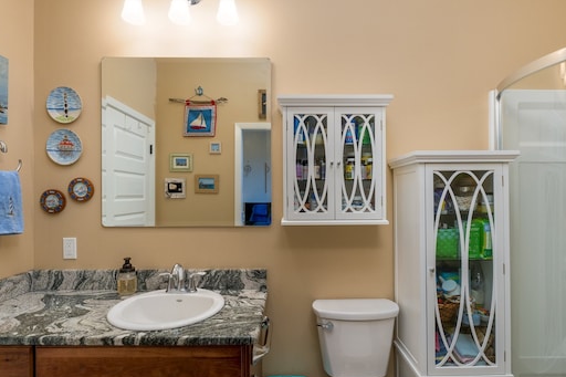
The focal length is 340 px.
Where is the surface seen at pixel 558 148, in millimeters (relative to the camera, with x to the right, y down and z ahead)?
(1163, -166, 1482)

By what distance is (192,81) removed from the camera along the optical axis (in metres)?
1.76

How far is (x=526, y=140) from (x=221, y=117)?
57.5 inches

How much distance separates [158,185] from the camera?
68.5 inches

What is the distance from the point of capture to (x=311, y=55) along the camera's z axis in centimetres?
182

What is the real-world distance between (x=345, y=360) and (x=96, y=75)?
1.88 metres

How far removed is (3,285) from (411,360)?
1892 mm

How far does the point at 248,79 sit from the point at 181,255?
3.20 ft

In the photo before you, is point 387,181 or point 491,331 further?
point 387,181

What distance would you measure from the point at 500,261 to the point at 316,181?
0.87 meters

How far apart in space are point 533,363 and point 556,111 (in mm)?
1114

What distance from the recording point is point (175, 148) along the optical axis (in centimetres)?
174

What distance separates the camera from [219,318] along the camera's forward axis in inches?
50.1

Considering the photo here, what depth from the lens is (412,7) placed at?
1846mm

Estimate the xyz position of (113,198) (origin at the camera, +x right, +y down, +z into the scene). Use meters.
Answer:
(-0.88, 0.05, 1.74)

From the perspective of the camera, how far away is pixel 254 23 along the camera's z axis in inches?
71.2

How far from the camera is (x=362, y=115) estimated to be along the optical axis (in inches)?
64.1

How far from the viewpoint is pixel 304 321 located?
176cm

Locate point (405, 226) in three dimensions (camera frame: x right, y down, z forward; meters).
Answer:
(0.59, 0.18, 1.67)
